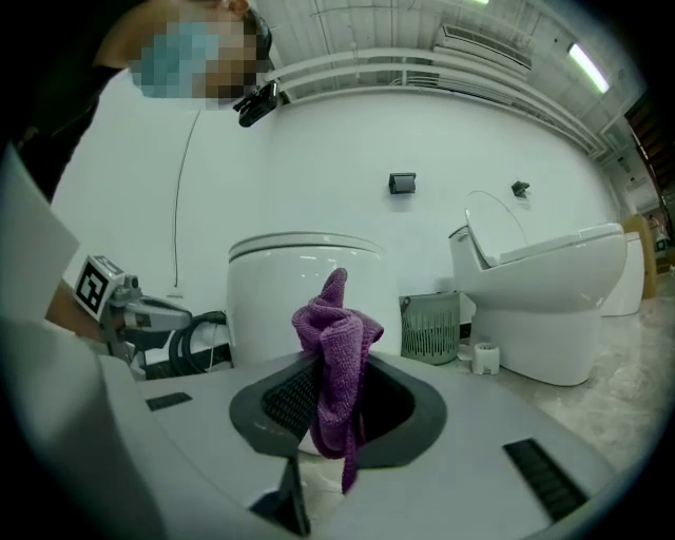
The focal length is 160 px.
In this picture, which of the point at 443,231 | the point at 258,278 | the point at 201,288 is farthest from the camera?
the point at 443,231

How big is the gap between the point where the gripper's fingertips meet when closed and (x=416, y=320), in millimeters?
633

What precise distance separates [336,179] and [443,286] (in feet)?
3.48

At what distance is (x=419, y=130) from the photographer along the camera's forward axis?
1071mm

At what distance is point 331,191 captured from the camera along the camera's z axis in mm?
1116

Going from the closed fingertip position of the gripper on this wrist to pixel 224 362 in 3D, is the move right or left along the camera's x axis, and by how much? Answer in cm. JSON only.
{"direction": "left", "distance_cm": 58.5}

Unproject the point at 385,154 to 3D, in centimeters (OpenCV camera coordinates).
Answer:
(37.2, -91.7, 108.5)

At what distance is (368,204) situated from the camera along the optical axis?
1.05 meters

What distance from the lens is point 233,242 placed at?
0.92 m

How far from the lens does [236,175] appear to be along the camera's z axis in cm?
92.1

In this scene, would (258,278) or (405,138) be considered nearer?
(258,278)

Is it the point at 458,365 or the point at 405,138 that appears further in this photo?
the point at 405,138

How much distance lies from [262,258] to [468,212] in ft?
2.86

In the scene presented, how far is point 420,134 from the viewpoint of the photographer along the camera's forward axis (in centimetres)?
106.3

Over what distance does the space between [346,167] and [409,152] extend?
0.54m

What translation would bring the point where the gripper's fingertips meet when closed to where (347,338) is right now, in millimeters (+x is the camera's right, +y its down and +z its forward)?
(12, -14, -22)

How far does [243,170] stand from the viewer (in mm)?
978

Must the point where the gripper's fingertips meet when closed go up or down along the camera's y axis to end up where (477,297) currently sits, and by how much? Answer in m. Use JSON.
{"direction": "down", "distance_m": 0.073}

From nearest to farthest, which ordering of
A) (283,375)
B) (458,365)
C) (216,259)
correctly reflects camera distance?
(283,375), (458,365), (216,259)

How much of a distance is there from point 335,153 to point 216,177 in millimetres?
926

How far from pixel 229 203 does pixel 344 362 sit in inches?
46.20

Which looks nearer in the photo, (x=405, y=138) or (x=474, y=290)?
(x=474, y=290)

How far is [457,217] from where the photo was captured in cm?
92.4

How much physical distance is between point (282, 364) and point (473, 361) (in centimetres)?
73.9

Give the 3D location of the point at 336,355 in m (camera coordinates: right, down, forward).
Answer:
(-0.001, 0.050, 0.084)

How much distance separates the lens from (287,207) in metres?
1.17

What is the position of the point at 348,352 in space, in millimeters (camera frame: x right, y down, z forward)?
(5, 48, 84)
